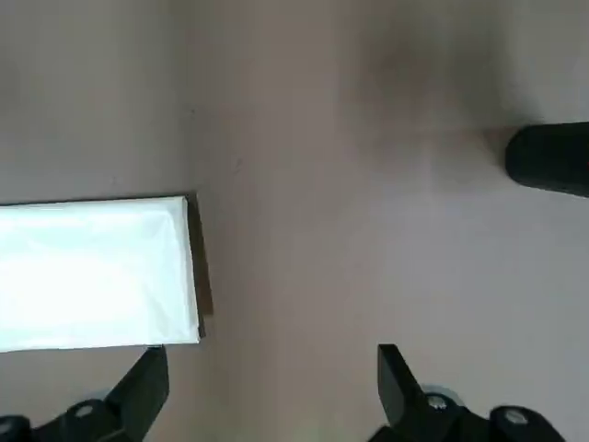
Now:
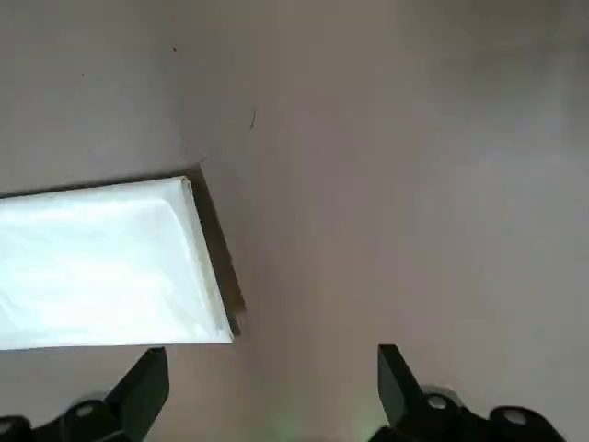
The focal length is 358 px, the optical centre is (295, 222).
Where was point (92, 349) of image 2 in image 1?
[63, 359]
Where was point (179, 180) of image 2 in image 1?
[180, 199]
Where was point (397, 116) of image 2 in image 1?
[334, 168]
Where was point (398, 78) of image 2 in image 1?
[334, 145]
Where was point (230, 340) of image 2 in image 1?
[197, 341]
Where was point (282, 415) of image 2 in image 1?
[235, 426]
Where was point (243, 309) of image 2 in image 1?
[211, 314]
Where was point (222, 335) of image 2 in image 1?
[192, 336]
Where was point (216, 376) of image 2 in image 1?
[179, 384]
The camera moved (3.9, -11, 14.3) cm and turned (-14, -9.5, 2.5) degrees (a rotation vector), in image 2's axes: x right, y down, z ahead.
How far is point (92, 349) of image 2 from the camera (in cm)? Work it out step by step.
In image 1: (63, 359)
Lens distortion: small
With the camera's turn undone = (63, 359) rotated by (14, 9.5, -2.5) degrees = (154, 266)
Disparity in y = 266 - 349 = -83 px
Pixels from centre = 266 - 222 = 44 px
Depth = (focal length * move down - pixels from centre * move ahead) / disparity = (358 * (-11) - 44 * 14.3) / (-83) = (-3938 - 629.2) / (-83) = -4567.2 / (-83) = 55.0 cm
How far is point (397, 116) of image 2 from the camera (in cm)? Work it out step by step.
In image 1: (334, 168)
Lens distortion: small
With the camera's turn undone = (334, 168) rotated by (14, 9.5, -2.5) degrees = (396, 66)
Disparity in y = 66 - 116 = -50 px
Pixels from centre = 66 - 222 = -156 px
Depth = (focal length * move down - pixels from centre * move ahead) / disparity = (358 * (-11) - (-156) * 14.3) / (-50) = (-3938 - (-2230.8)) / (-50) = -1707.2 / (-50) = 34.1 cm
